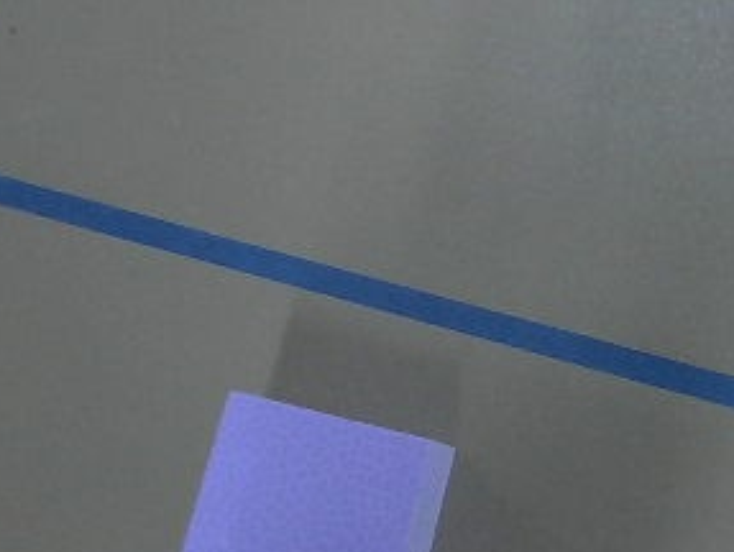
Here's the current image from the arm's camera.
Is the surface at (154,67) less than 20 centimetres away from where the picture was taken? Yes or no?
no
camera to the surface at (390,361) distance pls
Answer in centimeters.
40.4
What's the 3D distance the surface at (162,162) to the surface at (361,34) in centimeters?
8.4
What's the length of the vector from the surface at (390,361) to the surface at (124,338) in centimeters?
9.2
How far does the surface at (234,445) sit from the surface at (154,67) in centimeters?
15.5
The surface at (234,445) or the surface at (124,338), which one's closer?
surface at (234,445)
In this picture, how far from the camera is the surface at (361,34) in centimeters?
42.3
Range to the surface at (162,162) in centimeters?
42.9
